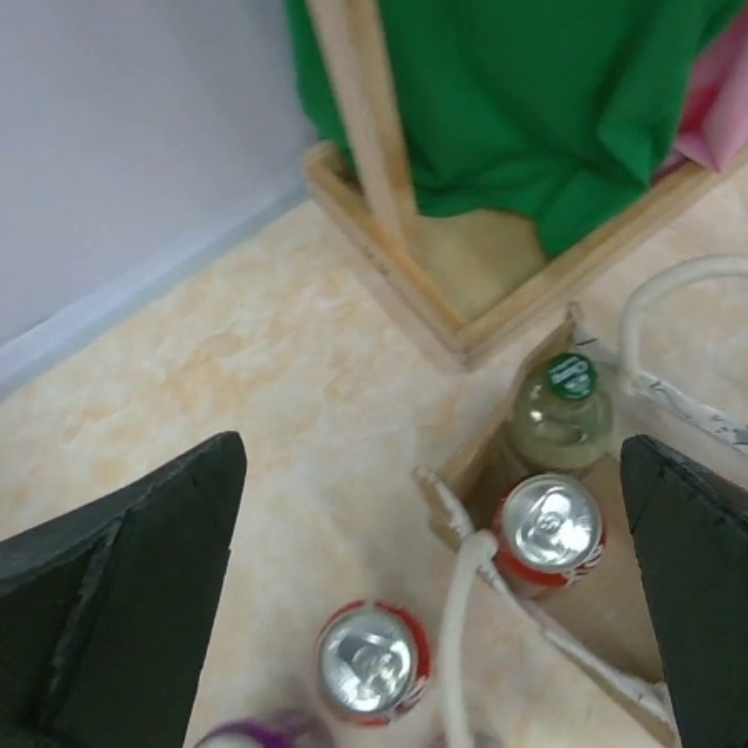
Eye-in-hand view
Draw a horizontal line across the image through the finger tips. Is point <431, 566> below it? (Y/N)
Y.
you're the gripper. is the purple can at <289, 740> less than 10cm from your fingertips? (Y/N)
N
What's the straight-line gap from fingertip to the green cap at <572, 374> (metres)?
It's 0.20m.
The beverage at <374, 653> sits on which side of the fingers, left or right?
The beverage at <374, 653>? left.
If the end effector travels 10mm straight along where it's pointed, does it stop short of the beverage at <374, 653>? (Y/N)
Y
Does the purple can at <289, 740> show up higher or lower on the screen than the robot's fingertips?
In the image, the purple can at <289, 740> appears lower than the robot's fingertips.
